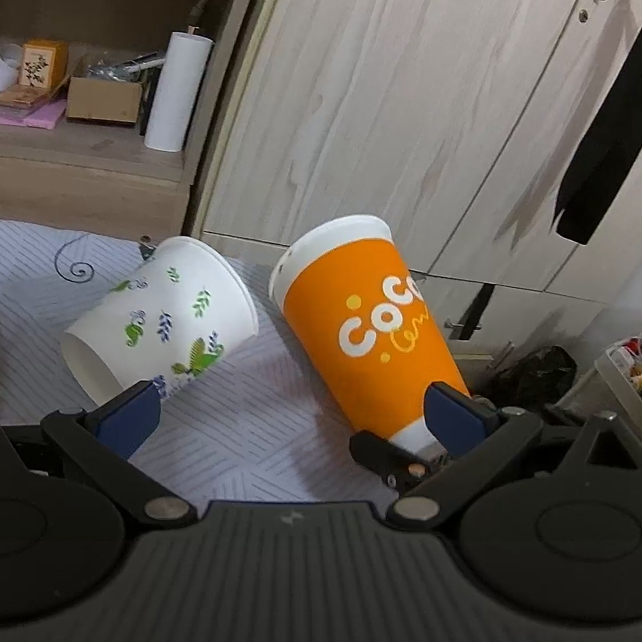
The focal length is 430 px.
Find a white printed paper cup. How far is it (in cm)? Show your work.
Pixel: (183, 311)
Edges: (123, 281), (194, 378)
Size in the image = √((194 − 123)² + (378 − 281)²) = 120 px
Real size ≈ 5.6 cm
Distance from the camera = focal length × real size / size in the image = 430 × 5.6 / 120 = 20.1 cm
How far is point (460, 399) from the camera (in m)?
0.119
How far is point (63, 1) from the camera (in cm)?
56.0
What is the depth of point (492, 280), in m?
0.755
